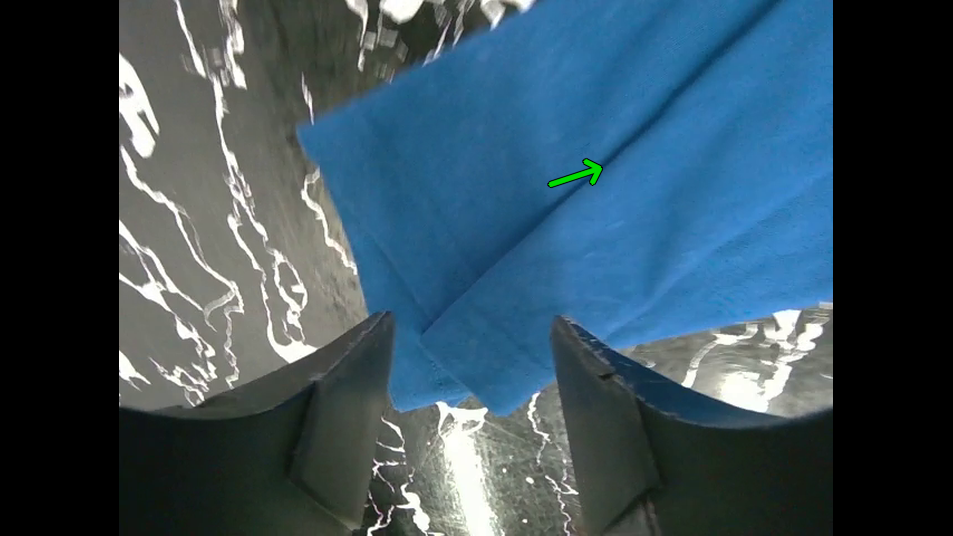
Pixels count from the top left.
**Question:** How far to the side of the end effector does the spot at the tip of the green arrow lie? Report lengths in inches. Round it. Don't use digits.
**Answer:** right: two inches

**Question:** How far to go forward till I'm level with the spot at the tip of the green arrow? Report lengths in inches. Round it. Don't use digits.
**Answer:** two inches

